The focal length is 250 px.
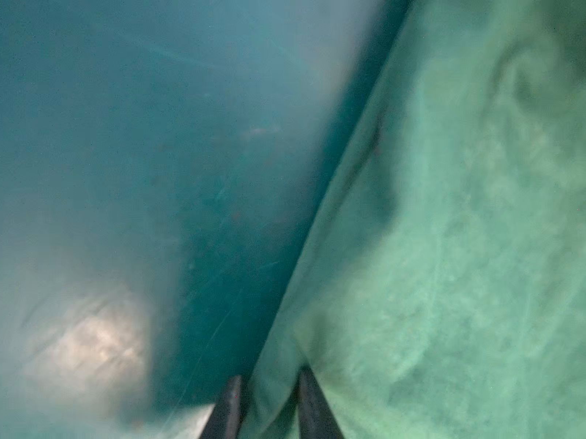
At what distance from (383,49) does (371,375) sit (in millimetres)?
110

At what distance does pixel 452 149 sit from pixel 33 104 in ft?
0.416

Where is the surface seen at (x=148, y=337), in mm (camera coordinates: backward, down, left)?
(-81, 39, 52)

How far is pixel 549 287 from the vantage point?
105 mm

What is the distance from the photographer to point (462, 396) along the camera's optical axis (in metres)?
0.102

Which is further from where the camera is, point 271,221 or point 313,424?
point 271,221

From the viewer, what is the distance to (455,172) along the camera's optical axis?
0.086 m

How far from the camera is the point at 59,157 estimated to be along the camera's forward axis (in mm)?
68

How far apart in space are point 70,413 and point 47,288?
0.043 m

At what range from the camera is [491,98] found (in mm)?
84

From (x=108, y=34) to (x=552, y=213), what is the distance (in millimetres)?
157

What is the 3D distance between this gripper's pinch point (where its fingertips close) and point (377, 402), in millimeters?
43

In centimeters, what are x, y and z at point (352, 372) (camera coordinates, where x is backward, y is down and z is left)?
(-9.2, 5.3, -2.1)

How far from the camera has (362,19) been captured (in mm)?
91

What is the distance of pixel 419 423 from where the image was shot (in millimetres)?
99

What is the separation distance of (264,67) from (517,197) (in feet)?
0.313

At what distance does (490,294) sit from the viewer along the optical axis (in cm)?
9.9

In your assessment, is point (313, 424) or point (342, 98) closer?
point (313, 424)

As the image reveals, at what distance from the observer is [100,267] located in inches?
2.92

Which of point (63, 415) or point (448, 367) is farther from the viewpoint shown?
point (448, 367)

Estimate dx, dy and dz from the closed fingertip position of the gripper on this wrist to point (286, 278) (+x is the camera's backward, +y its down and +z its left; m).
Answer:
(-0.003, -0.033, -0.007)

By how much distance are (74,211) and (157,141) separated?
3.3 centimetres

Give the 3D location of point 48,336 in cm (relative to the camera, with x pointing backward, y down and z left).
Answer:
(-7.1, 3.6, 8.0)

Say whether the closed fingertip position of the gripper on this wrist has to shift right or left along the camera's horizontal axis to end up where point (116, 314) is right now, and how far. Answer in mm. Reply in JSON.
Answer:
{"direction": "left", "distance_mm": 50}
